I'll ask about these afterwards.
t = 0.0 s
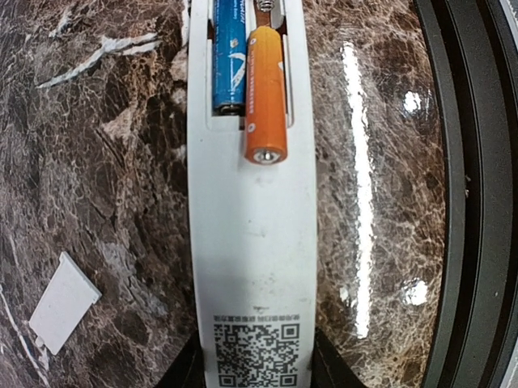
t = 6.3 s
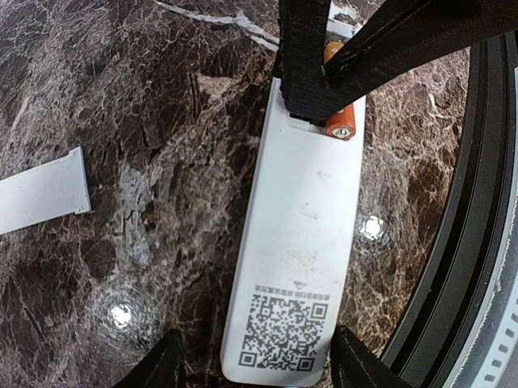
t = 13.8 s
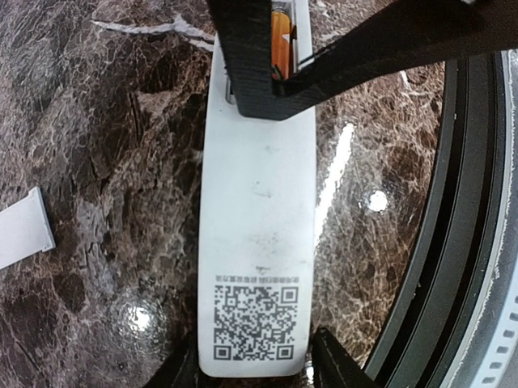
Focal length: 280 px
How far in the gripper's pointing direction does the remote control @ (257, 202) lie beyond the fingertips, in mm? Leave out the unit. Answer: 10
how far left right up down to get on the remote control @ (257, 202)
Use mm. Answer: 1 to the left, 52 up
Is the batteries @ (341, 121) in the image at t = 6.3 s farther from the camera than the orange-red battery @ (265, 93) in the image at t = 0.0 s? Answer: Yep.
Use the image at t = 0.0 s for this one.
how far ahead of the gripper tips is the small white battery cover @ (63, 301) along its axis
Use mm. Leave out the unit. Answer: 12
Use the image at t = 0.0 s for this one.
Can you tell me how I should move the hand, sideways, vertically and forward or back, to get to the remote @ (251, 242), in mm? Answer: 3 to the left, 45 up, 0 back
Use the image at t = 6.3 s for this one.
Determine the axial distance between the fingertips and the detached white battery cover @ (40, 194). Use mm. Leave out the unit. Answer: 22
